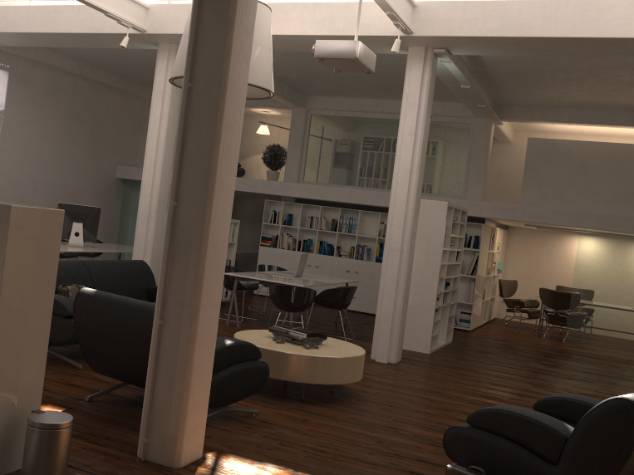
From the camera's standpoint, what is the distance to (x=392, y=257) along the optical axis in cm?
1166

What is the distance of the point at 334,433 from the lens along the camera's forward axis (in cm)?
735

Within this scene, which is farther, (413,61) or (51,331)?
(413,61)

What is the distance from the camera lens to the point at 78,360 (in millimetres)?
9011

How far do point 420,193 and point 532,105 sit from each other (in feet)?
21.7

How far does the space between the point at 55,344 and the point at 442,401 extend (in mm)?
4809

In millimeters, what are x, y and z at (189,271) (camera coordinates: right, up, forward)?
(-1000, -271, 5760)

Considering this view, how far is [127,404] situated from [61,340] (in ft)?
5.33

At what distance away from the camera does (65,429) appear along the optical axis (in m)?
5.06

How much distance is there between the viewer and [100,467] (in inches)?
219

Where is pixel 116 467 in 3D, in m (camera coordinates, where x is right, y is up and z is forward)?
(-1.53, -1.76, 5.62)

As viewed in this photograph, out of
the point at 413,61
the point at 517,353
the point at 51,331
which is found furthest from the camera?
the point at 517,353

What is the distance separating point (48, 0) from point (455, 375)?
997cm

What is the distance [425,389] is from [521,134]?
42.1ft

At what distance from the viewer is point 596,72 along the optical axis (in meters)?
13.4

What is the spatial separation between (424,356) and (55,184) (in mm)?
10448

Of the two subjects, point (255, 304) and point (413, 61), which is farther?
point (255, 304)

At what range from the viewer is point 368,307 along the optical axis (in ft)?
59.0

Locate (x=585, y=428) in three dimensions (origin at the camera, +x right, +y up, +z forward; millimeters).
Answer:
(1862, -1329, 5258)

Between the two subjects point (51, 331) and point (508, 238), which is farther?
point (508, 238)

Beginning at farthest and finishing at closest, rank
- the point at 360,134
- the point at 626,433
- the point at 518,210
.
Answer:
the point at 360,134 > the point at 518,210 > the point at 626,433

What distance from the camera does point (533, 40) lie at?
10.5 meters

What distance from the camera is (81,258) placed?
1936 cm
